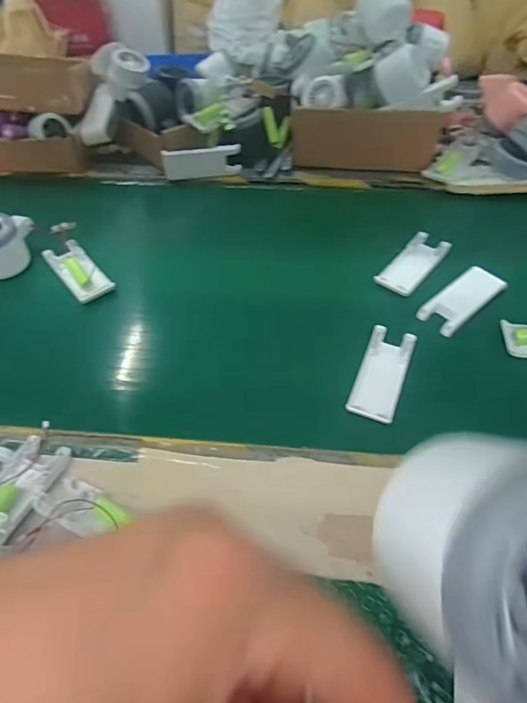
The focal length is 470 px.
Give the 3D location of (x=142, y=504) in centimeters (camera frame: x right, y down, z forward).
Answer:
(-8.9, 11.3, 34.5)

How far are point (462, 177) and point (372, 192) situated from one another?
12.7cm

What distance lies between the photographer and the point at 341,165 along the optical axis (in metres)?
0.665

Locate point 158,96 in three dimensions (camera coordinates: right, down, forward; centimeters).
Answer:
(-14.7, -35.8, 65.8)

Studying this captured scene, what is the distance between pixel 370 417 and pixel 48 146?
22.32 inches

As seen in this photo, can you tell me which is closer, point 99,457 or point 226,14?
point 99,457

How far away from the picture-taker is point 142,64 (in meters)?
0.657

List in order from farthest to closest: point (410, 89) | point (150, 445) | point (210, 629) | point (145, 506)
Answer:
point (410, 89), point (150, 445), point (145, 506), point (210, 629)

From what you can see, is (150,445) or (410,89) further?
(410,89)

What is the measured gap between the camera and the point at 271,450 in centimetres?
38.7

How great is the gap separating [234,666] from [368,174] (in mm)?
670

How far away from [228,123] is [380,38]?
22.2 centimetres

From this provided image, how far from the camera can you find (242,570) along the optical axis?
0.096 metres

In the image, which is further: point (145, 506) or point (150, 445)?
point (150, 445)

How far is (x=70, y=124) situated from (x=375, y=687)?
75.4 centimetres

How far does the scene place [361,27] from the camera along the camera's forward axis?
2.033ft

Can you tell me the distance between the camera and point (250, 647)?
0.090 metres

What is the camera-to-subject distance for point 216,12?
2.398 meters

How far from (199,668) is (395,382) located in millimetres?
371

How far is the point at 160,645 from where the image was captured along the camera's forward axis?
0.085m

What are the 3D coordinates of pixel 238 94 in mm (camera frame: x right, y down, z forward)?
(-36, -371, 675)

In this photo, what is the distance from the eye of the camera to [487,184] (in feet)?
2.085

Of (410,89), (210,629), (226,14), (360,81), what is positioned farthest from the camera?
(226,14)
